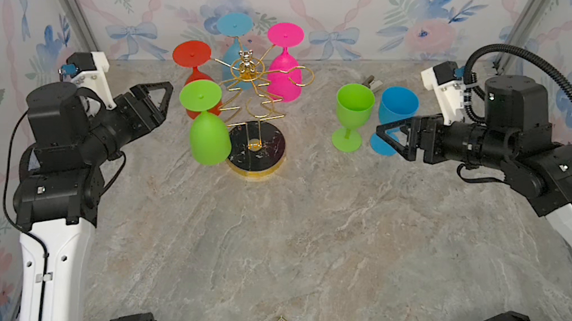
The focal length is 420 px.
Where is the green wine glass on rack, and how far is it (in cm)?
(209, 139), 81.8 cm
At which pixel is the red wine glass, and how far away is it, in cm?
(193, 54), 82.7 cm
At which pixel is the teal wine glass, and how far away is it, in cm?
(234, 26), 88.1 cm
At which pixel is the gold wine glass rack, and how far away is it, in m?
(257, 145), 1.024 m
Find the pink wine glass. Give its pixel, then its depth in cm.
(286, 71), 80.7 cm
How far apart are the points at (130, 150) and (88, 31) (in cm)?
36.5
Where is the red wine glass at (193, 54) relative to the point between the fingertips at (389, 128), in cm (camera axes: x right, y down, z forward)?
-34.8, -13.9, 13.2
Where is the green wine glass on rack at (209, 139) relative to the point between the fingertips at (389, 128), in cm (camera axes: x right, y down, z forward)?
-31.5, 2.6, 12.3
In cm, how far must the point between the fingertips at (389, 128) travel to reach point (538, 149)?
22.1
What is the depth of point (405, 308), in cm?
81.9
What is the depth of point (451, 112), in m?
0.616
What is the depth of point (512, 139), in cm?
51.5
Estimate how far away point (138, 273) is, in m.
0.862
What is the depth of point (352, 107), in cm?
93.5
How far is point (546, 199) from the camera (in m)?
0.481
